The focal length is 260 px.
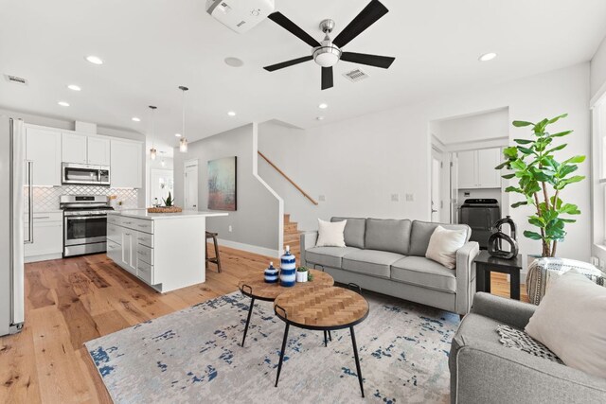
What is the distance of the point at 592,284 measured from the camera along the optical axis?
120cm

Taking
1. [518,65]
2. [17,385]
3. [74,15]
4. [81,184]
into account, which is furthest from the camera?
[81,184]

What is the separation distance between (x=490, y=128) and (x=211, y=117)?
202 inches

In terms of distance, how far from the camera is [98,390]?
5.18ft

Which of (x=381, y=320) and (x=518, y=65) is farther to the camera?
(x=518, y=65)

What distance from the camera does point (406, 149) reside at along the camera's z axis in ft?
14.7

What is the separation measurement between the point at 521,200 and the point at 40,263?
747 centimetres

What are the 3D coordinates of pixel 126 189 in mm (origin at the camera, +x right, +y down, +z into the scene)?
(-4070, -284, 6043)

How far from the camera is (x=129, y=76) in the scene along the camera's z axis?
334cm

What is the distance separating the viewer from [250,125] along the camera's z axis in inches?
215

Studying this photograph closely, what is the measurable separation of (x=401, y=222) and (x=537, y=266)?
1.36 metres

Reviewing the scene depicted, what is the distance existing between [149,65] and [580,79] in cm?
508

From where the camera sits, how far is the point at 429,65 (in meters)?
3.10

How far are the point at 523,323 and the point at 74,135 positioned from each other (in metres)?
6.96

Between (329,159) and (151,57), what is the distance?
356 cm

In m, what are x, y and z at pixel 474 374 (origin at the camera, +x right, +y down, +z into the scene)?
(0.63, 0.63, 0.96)

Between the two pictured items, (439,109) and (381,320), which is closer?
(381,320)

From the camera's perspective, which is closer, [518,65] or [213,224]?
[518,65]

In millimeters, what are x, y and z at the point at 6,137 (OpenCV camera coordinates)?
(-2399, -520, 2119)

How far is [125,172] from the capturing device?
5.72 metres

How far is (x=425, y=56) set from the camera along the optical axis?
114 inches

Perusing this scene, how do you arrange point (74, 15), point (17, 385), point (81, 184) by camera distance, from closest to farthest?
point (17, 385), point (74, 15), point (81, 184)

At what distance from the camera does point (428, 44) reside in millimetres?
2672
